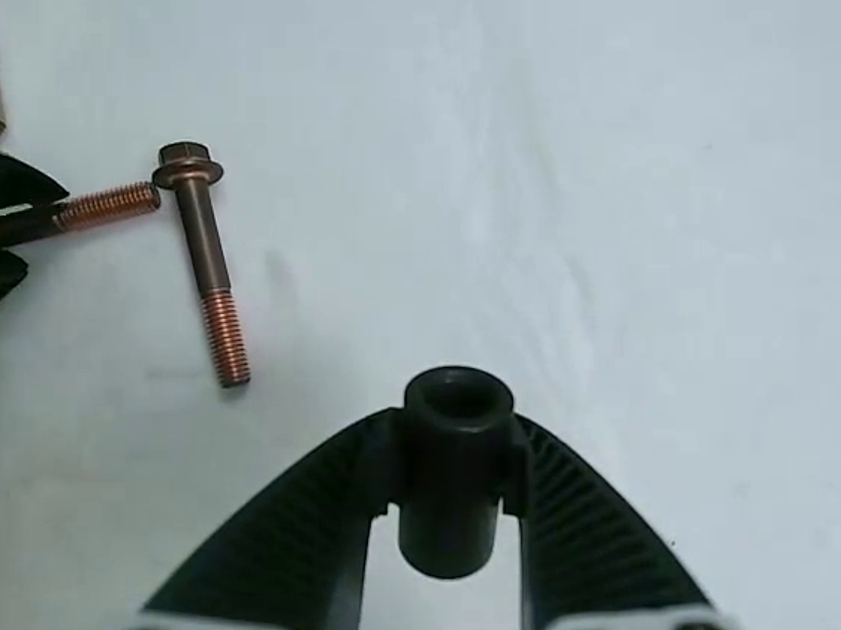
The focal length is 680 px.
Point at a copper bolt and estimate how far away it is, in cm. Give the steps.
Pixel: (186, 171)
Edge pixels: (177, 143), (246, 353)
Span in the image = sqrt((246 - 177)^2 + (353 - 143)^2) = 221 px
Real span: about 6.3 cm
Depth = focal length * real span / span in the image = 680 * 6.3 / 221 = 19.4 cm
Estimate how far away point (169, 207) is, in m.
0.206
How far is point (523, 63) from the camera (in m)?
0.206
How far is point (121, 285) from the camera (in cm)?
20.5
